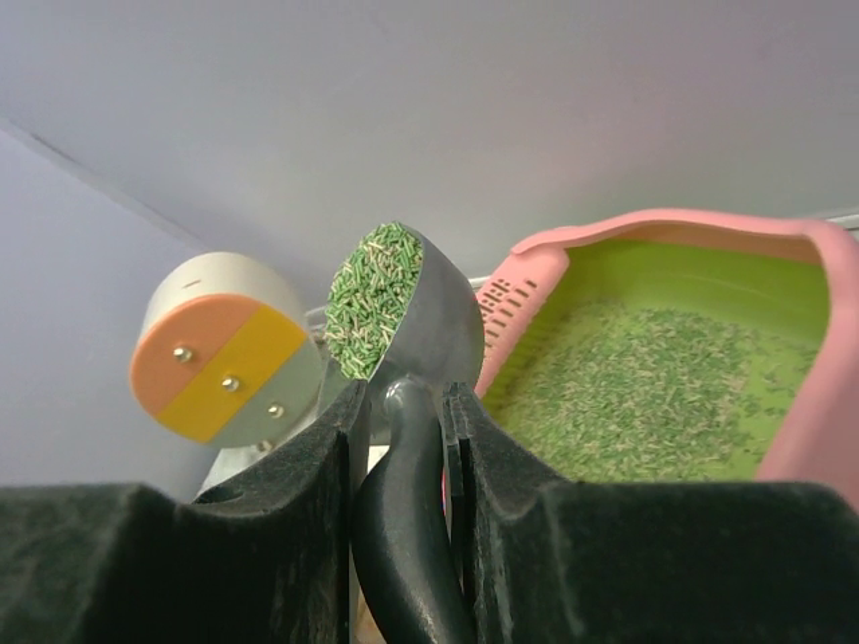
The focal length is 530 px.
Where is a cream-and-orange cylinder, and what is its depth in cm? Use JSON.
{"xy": [224, 361], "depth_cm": 69.4}
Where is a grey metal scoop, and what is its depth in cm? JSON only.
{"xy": [400, 544], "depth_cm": 9.9}
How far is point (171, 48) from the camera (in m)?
0.544
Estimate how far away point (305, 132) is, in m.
0.585
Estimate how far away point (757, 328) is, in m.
0.418
